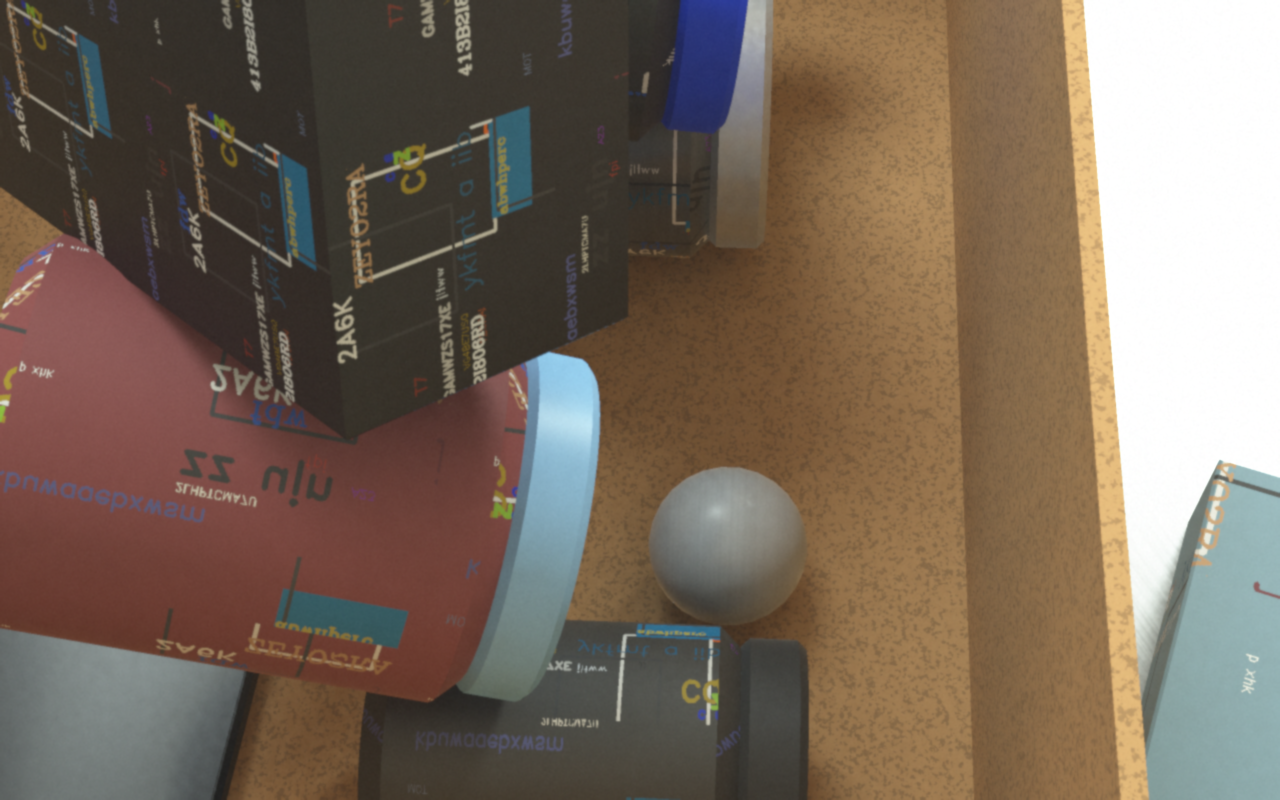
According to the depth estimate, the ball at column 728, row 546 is 48 centimetres from the camera.
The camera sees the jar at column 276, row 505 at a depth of 37 centimetres.
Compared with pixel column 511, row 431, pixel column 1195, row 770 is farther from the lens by 7 centimetres.
